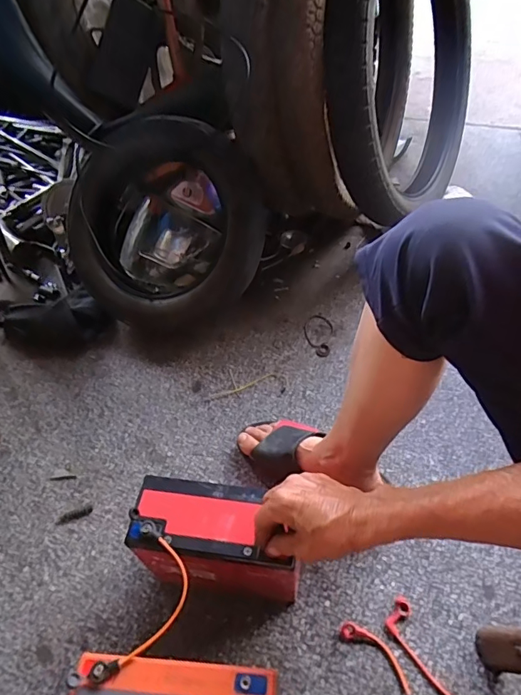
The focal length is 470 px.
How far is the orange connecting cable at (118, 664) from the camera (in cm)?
44.1
